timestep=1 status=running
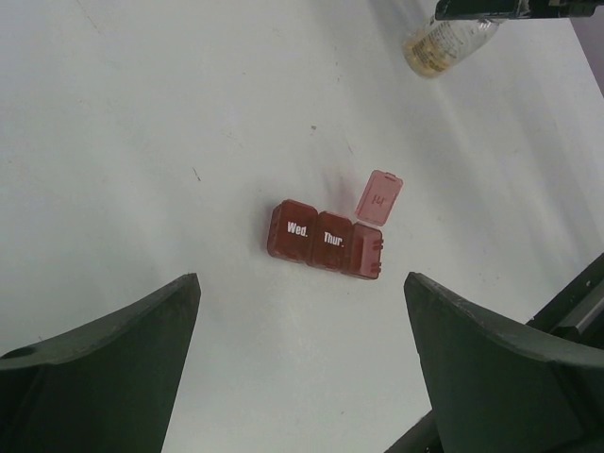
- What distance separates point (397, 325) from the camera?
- About 299 millimetres.
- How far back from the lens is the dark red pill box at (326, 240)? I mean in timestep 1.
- About 257 millimetres.
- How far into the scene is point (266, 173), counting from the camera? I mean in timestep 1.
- About 272 millimetres.
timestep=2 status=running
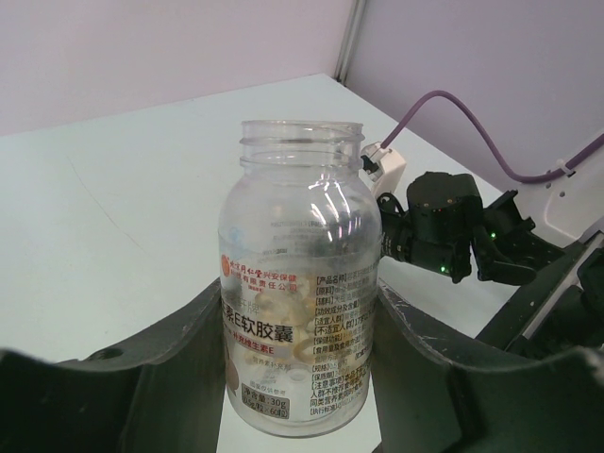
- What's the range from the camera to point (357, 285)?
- About 106 millimetres.
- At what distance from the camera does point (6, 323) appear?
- About 396 millimetres.
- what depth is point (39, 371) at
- About 39 millimetres.
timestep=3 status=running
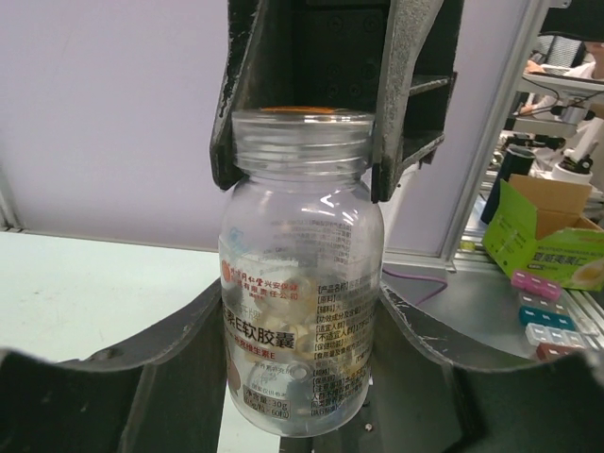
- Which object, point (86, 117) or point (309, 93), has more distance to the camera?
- Point (86, 117).
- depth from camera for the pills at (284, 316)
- About 107 millimetres.
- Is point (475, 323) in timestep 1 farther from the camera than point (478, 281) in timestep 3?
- No.
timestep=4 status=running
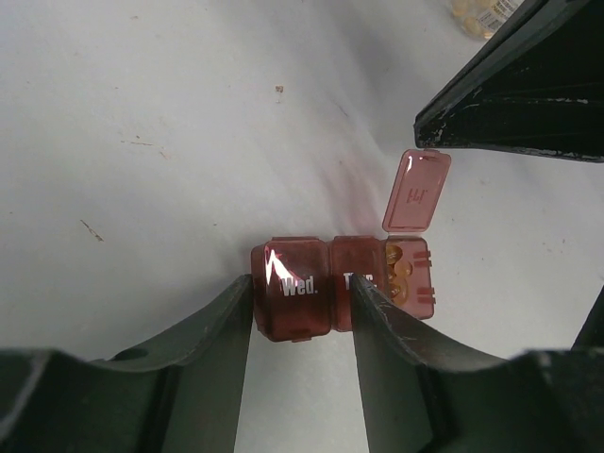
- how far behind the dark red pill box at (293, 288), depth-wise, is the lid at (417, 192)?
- About 24 millimetres.
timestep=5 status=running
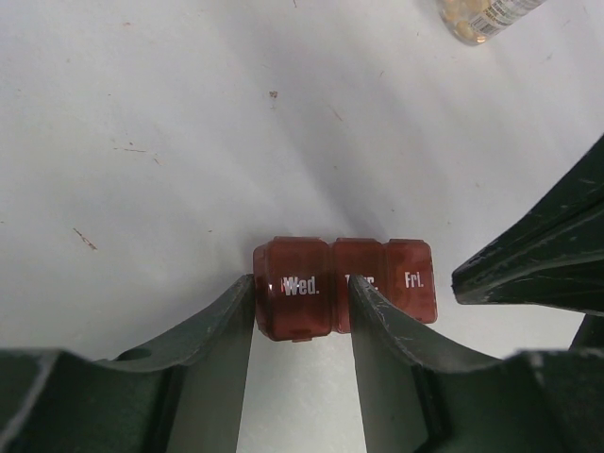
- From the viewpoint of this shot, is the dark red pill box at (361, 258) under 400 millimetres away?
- Yes.
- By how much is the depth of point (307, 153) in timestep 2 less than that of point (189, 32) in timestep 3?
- 552 millimetres.
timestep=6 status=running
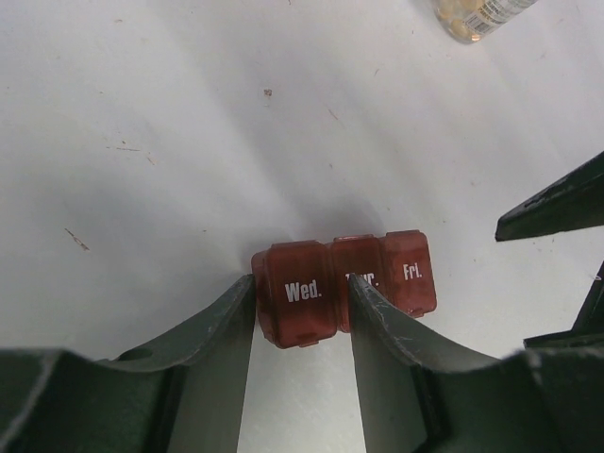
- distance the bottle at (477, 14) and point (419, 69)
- About 54 millimetres.
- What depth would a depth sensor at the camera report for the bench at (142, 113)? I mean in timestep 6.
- About 149 millimetres.
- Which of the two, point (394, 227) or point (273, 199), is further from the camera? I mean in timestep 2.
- Point (394, 227).
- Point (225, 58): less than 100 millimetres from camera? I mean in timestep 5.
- No.
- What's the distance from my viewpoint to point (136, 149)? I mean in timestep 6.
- About 145 millimetres.
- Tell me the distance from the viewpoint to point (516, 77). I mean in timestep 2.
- About 732 millimetres.
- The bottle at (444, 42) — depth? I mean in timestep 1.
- About 333 millimetres.
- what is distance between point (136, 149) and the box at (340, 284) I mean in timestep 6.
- About 98 millimetres.
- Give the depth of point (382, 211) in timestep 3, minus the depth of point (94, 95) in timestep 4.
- 375 millimetres.
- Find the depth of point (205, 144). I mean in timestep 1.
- About 254 millimetres.
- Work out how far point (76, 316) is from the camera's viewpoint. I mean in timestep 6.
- About 127 millimetres.
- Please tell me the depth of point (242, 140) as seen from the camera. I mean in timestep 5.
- About 168 millimetres.
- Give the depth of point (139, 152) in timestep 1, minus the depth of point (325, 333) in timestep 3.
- 123 millimetres.
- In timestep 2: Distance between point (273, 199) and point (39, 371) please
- About 68 millimetres.
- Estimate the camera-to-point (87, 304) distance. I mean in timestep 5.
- About 130 millimetres.
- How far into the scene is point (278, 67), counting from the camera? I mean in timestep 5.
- About 184 millimetres.
